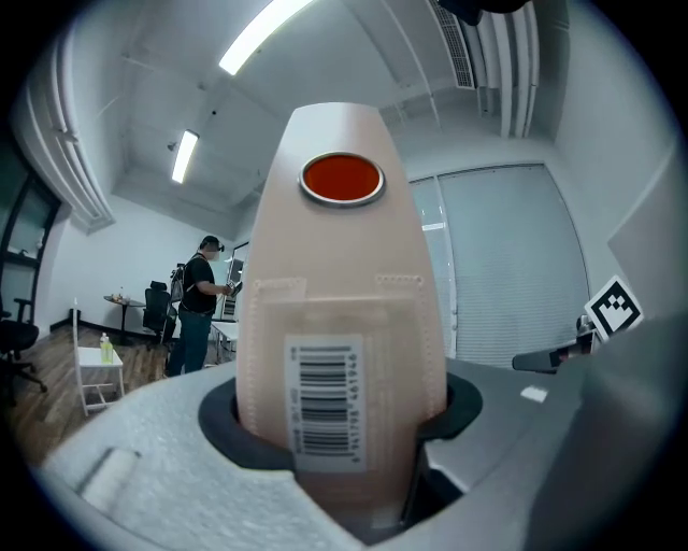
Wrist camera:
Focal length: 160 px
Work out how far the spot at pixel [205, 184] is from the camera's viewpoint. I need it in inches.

108.6 inches

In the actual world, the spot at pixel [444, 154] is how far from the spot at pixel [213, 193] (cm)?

463.0 centimetres

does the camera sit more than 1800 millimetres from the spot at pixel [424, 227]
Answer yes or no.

no

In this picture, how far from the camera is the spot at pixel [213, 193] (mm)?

3090 millimetres

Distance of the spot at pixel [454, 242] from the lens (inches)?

42.6 inches

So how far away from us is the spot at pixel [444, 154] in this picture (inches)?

49.3 inches

